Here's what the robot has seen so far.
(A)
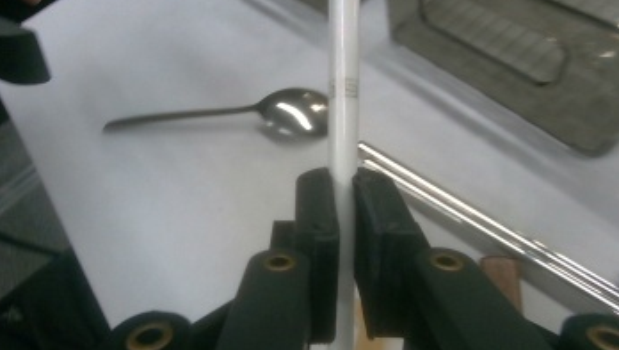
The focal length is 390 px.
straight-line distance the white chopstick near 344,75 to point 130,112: 256 millimetres
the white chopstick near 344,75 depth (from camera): 85 millimetres
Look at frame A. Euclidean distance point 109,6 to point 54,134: 149 millimetres
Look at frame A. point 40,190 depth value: 1156 millimetres
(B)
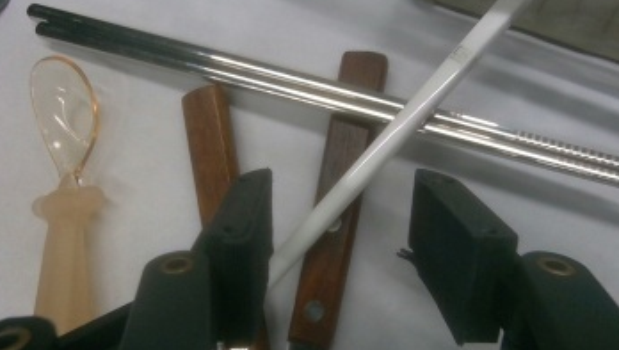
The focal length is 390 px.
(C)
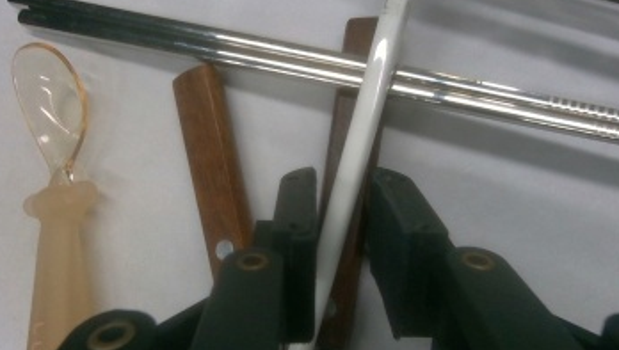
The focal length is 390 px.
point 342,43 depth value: 130 millimetres
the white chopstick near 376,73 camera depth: 92 millimetres
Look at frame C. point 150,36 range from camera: 136 millimetres
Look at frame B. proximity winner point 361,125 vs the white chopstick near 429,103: The white chopstick near 429,103
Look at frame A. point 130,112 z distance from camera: 294 millimetres
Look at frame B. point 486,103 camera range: 133 millimetres
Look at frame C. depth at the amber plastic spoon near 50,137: 139 millimetres
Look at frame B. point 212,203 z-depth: 126 millimetres
